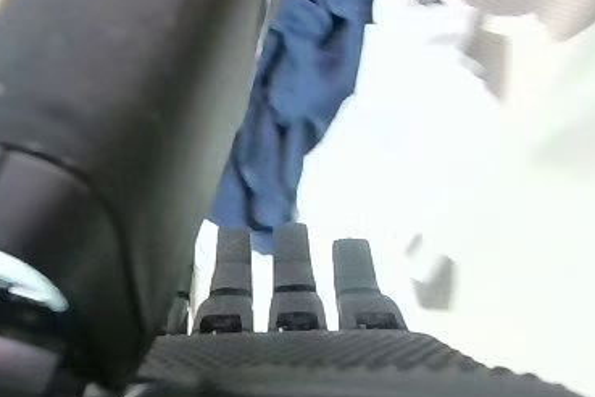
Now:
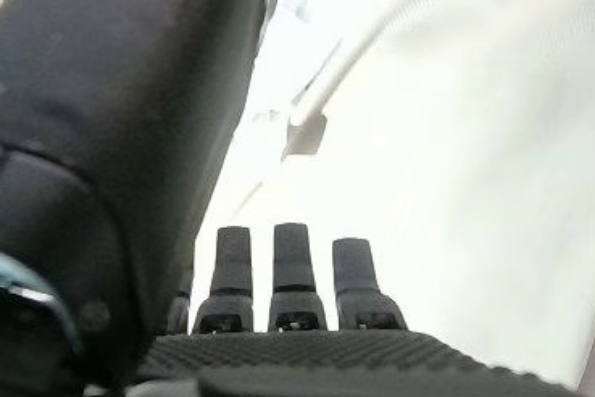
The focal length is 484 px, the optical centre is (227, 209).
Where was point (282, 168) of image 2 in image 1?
hidden
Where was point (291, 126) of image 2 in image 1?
hidden
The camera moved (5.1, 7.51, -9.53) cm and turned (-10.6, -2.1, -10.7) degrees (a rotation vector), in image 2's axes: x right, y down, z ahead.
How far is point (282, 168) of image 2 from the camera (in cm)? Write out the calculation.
Match in image 1: hidden, so can't triangulate
Depth ≈ 47.3 cm
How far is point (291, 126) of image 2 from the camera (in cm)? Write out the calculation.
Match in image 1: hidden, so can't triangulate
Depth ≈ 45.9 cm
